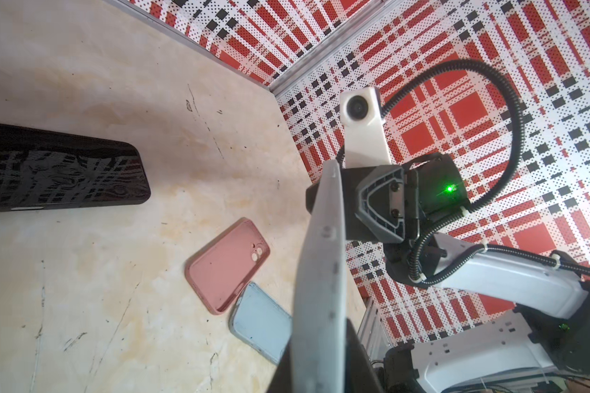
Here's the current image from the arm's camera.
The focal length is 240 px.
> How wide must the gripper open to fit around the pink case at pixel 221,268? I need it in cm.
The pink case at pixel 221,268: about 8.1 cm.
> How far away from the viewer does the pink case at pixel 221,268 sit? I need it in cm.
Around 34.1 cm.
> Out of the light blue case at pixel 259,324 and the black phone, which one is the farther away?
The light blue case is farther.
> So how far is the pink case at pixel 221,268 from the light blue case at pixel 259,324? I need it in cm.
Roughly 9.8 cm in a straight line.
